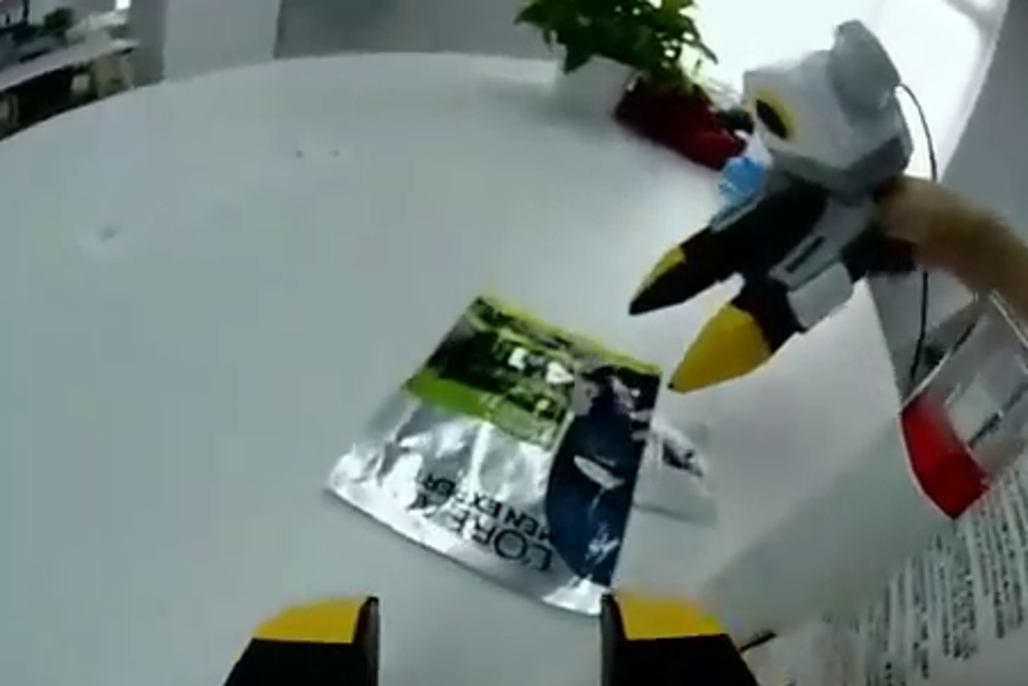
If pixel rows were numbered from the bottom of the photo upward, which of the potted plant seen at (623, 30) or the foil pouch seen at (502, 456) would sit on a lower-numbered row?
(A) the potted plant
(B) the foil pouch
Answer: B
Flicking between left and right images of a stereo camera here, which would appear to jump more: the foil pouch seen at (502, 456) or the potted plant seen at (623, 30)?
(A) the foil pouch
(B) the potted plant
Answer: A
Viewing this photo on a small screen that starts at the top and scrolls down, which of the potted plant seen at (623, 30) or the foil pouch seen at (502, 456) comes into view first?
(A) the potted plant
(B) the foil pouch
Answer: A
